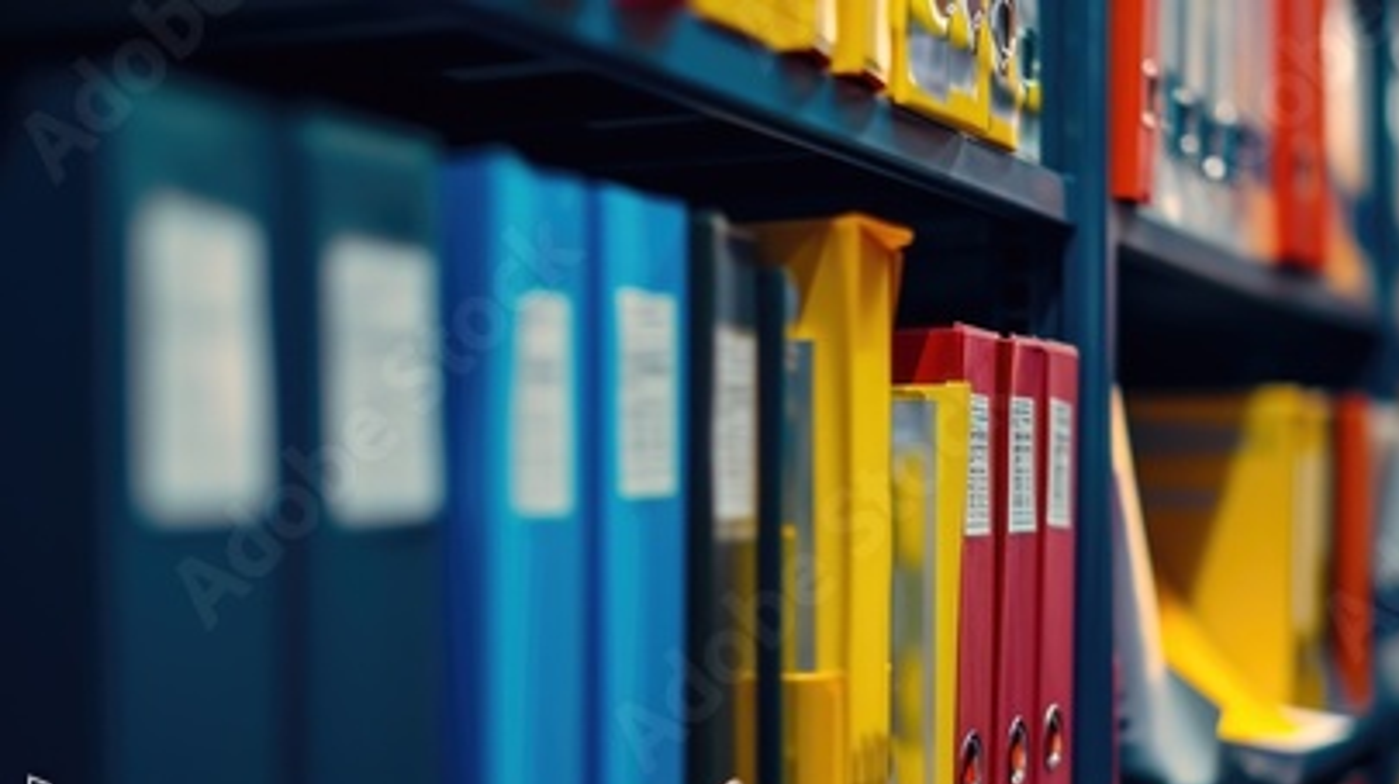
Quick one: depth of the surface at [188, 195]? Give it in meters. From the viewpoint of this photo, the surface at [188, 195] is 0.984 meters away.
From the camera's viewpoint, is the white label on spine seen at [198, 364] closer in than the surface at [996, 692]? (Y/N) Y
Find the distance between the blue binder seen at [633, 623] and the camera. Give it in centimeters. The range from the camera to the blue binder seen at [633, 623] is 113.2 centimeters.
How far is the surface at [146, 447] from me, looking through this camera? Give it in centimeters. Measured from the camera, the surface at [146, 447] is 97.9 centimeters away.
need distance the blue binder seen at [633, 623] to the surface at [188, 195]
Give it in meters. A straight line from the blue binder seen at [633, 623] to the surface at [188, 195] would be 0.238 meters long.
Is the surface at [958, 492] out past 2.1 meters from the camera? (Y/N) N
